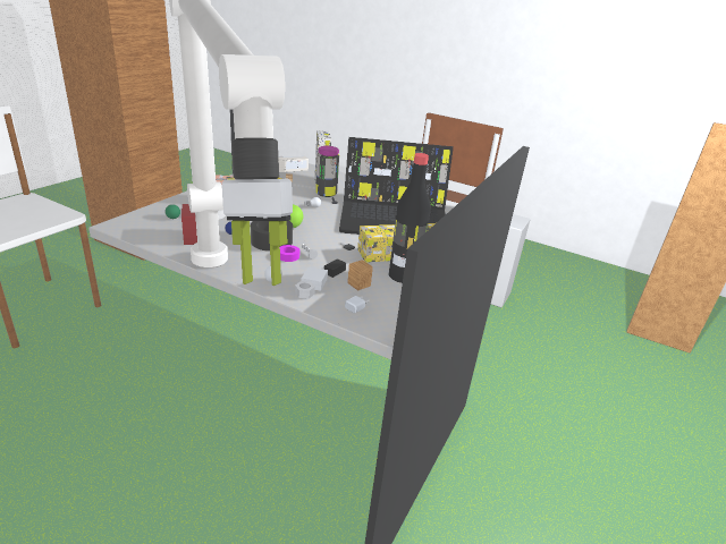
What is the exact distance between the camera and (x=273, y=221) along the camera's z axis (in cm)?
67.3

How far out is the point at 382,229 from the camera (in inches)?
51.96

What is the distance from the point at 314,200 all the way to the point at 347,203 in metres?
0.106

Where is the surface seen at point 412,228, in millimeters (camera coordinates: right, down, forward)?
(110, -98, 1158)

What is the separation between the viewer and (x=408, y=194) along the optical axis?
113.9 centimetres

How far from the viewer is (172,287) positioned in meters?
2.630

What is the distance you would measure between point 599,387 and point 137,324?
206.1 centimetres

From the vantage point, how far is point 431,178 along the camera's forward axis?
1593 millimetres

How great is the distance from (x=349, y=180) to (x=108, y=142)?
1.610 m

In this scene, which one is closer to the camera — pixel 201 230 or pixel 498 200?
pixel 201 230

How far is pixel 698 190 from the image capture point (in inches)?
87.63

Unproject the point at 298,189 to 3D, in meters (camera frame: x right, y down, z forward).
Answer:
(-0.210, -0.270, 1.697)

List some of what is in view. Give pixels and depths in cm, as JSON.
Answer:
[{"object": "laptop", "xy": [388, 179], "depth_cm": 159.5}, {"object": "box", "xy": [188, 226], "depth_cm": 127.8}, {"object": "block", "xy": [315, 277], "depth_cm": 117.2}, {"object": "jar", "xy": [327, 171], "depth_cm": 161.4}]

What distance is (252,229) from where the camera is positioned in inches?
51.42

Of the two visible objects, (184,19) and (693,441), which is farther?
(693,441)

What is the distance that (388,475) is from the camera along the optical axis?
47.64 inches

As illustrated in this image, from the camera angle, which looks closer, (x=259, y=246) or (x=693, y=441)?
(x=259, y=246)

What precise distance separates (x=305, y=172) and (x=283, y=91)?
1209 millimetres
